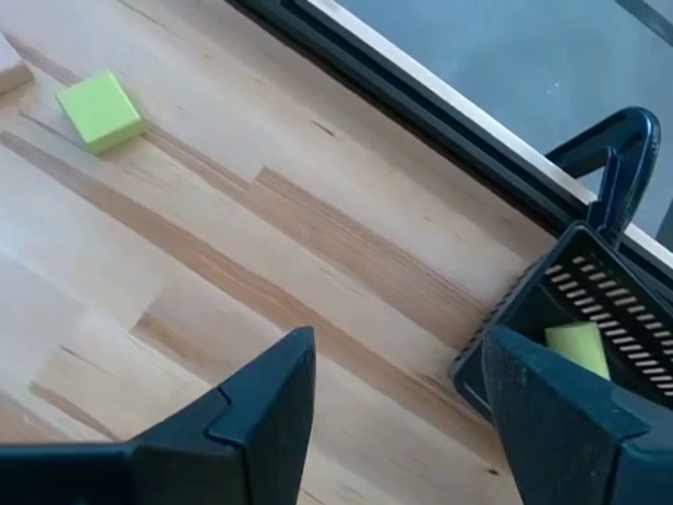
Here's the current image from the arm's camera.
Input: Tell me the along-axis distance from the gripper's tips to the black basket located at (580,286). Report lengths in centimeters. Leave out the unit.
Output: 15.7
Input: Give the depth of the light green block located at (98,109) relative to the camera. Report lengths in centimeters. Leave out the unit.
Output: 24.0
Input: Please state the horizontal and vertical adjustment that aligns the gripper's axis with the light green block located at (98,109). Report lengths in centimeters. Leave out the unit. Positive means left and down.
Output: 14.4, -4.6
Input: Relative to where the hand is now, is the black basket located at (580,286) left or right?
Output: right
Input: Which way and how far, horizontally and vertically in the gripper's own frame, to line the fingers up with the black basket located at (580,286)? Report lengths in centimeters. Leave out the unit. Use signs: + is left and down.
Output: -11.7, 5.2
